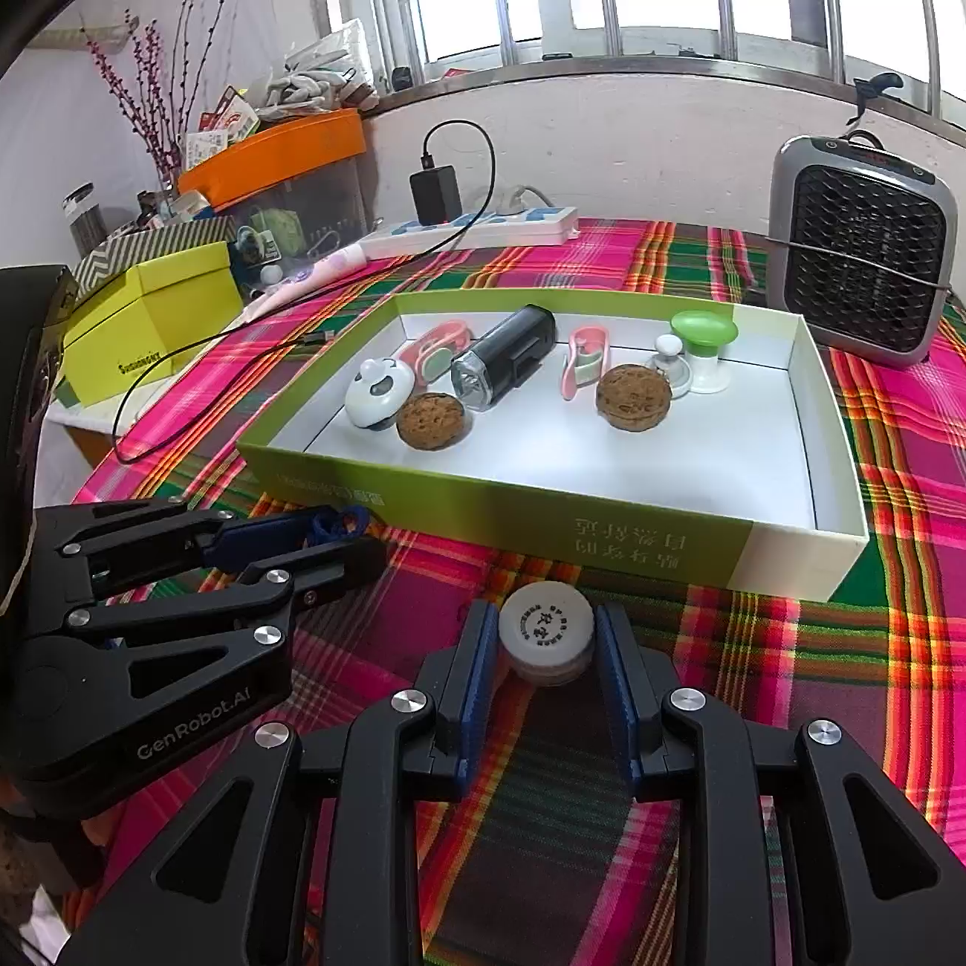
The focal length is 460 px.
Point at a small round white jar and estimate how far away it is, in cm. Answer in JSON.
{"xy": [547, 629], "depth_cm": 12.0}
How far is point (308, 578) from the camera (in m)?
0.13
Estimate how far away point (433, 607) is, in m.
0.15
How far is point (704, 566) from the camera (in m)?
0.13
